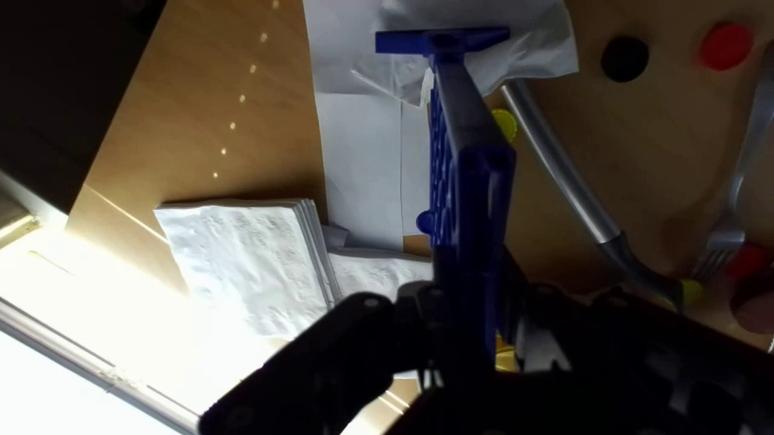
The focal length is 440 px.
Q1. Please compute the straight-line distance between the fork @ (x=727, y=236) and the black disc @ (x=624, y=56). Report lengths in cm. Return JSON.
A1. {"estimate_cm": 18.8}

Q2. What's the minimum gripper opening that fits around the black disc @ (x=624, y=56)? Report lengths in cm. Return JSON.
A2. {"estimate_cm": 3.2}

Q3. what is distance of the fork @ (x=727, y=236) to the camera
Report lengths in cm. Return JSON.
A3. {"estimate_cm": 38.5}

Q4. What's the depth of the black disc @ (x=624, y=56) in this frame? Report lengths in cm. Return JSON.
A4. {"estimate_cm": 32.8}

